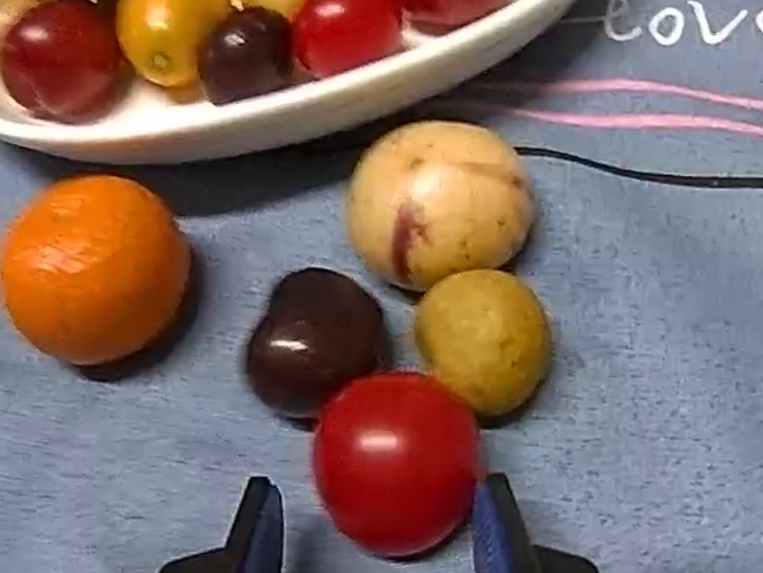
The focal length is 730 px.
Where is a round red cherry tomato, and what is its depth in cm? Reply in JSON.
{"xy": [397, 462], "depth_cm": 11.4}
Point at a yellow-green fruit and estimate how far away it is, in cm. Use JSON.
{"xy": [482, 342], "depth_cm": 13.1}
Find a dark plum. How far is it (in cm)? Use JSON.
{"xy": [317, 342], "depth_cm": 13.6}
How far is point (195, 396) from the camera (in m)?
0.159
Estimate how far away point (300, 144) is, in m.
0.196
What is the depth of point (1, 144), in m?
0.219
